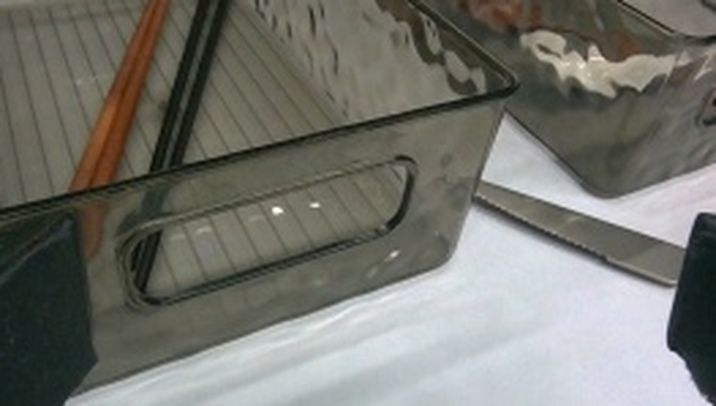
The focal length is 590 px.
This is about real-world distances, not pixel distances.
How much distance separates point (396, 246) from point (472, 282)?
0.04 meters

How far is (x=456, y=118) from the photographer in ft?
0.55

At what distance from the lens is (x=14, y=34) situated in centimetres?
30.3

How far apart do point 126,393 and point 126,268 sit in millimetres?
51

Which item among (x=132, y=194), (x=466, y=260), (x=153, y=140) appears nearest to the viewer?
(x=132, y=194)

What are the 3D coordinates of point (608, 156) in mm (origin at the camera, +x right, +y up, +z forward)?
(104, 19, 252)

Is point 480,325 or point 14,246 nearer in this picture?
point 14,246

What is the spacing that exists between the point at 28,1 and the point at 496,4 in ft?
0.85

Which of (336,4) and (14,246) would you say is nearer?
(14,246)

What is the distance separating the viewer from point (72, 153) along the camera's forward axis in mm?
243

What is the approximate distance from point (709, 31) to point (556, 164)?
0.16 meters

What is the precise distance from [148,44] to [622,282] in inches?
9.68

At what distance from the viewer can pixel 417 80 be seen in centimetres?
22.1

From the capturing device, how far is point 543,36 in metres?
0.26

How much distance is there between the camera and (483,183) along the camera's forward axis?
25.3cm

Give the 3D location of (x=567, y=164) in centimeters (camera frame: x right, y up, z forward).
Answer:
(9.4, 1.7, 27.2)

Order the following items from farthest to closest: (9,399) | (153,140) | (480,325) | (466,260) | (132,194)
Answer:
(153,140)
(466,260)
(480,325)
(132,194)
(9,399)

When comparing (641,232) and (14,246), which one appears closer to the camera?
(14,246)

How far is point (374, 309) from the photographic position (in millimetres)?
205

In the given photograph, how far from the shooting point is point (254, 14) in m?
0.34

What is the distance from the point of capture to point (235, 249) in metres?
0.22

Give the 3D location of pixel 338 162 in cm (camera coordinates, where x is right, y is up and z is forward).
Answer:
(-0.5, 1.1, 15.4)

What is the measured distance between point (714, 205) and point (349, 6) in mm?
182
